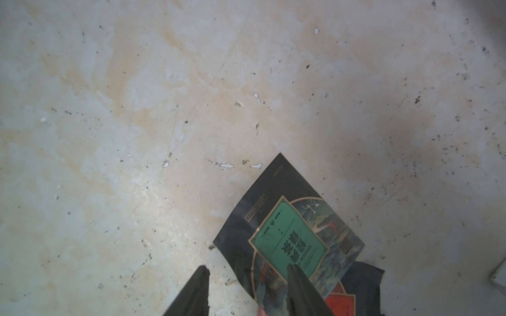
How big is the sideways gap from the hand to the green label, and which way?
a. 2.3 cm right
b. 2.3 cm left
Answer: a.
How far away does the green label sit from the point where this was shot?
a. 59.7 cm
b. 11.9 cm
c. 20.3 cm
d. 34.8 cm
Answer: b.
